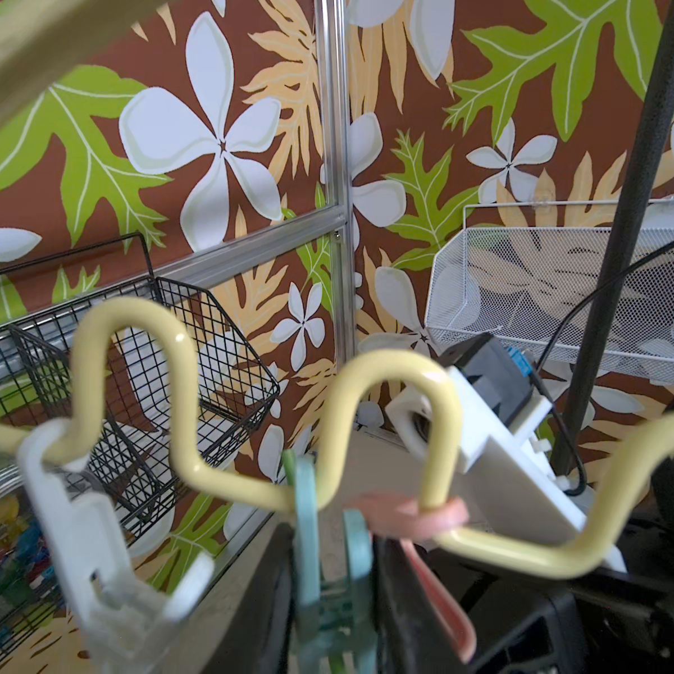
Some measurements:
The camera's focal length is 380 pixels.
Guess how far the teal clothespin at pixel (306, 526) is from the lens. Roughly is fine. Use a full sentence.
Judging by eye, the teal clothespin at pixel (306, 526) is 8 cm from the camera.

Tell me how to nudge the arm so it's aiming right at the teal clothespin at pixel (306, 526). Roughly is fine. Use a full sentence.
In the wrist camera view, aligning the jaws with the teal clothespin at pixel (306, 526) takes a move of 1 cm left and 2 cm up.

